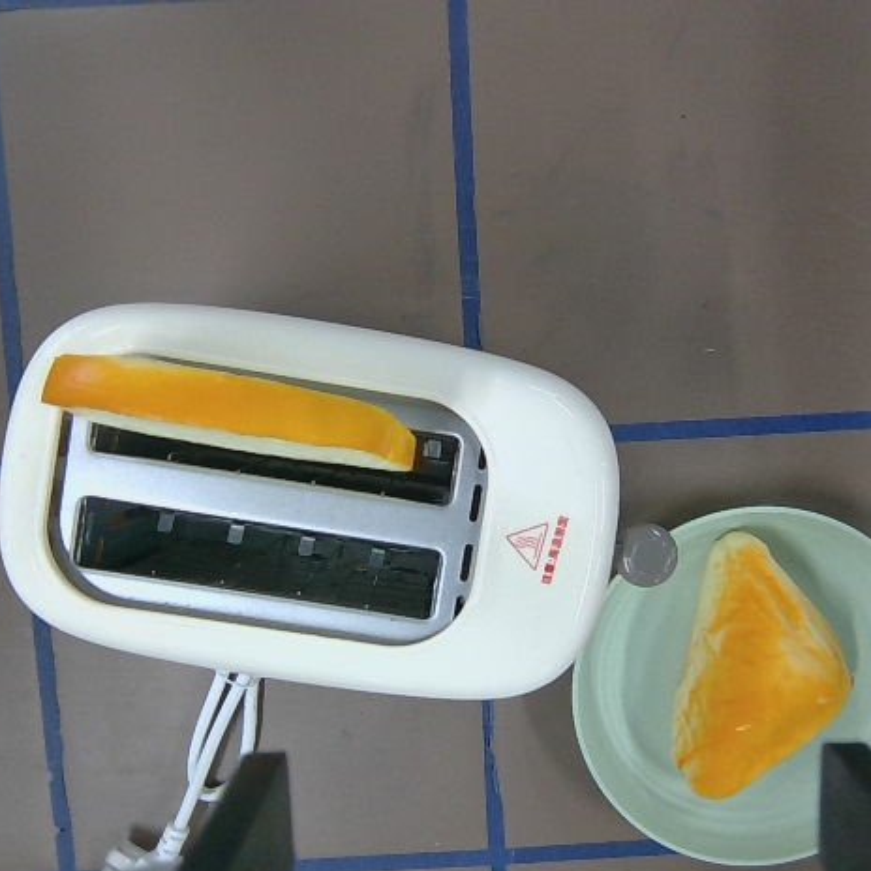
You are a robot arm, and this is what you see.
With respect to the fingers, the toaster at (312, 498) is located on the left.
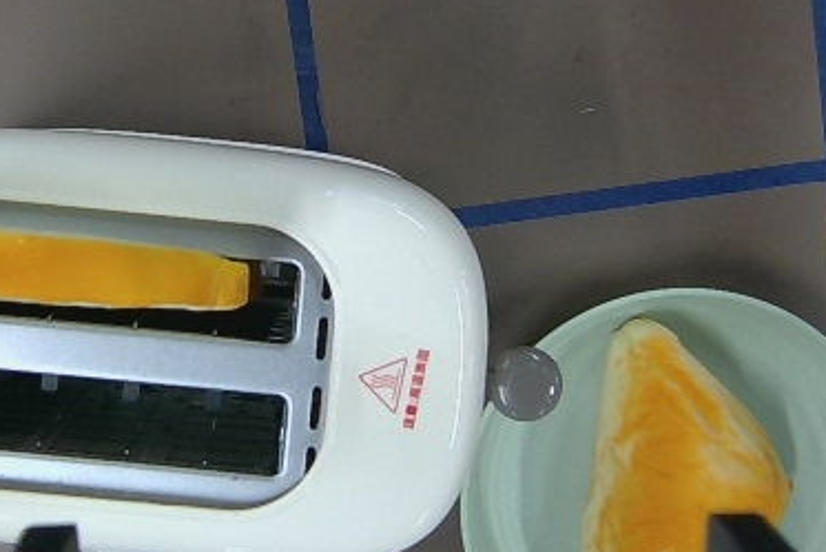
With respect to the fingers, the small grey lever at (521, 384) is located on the right.
